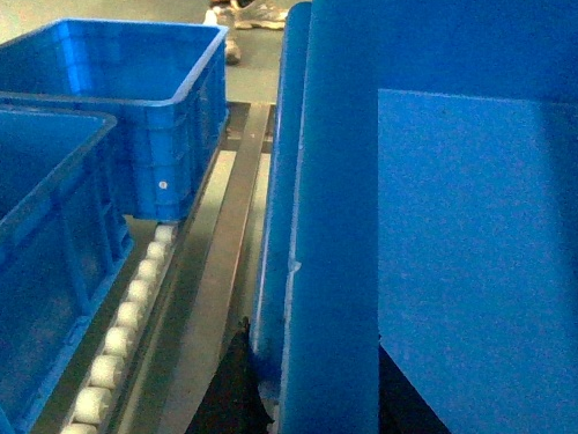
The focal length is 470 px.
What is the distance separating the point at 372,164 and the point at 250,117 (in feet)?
2.725

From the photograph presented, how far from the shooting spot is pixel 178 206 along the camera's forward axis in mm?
594

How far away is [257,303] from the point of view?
8.9 centimetres

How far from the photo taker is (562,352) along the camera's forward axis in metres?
0.237

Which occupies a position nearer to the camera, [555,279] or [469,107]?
[555,279]

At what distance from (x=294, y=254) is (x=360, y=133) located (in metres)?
0.028

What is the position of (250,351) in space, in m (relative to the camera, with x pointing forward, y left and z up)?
(0.089, 0.007, -0.026)

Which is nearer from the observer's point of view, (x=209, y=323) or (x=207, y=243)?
(x=209, y=323)

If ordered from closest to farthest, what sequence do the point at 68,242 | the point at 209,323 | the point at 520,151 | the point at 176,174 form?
the point at 520,151 < the point at 68,242 < the point at 209,323 < the point at 176,174

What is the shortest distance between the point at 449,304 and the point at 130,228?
47.2cm

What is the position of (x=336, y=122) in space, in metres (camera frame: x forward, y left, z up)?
(0.090, -0.009, 0.018)

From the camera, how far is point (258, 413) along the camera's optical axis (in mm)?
79

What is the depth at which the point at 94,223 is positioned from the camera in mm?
462

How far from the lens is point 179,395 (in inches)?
15.90

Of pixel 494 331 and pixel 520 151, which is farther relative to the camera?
pixel 520 151

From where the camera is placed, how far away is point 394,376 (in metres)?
0.081

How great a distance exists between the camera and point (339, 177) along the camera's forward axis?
8.5 cm

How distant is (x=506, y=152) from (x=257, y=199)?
432mm

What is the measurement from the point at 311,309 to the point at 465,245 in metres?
0.207

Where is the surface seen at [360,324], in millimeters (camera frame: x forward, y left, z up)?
(71, -11, -17)

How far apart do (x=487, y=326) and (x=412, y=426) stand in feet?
0.618

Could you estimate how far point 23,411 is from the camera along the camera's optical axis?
35.6 cm

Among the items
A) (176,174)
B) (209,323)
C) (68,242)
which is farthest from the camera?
(176,174)
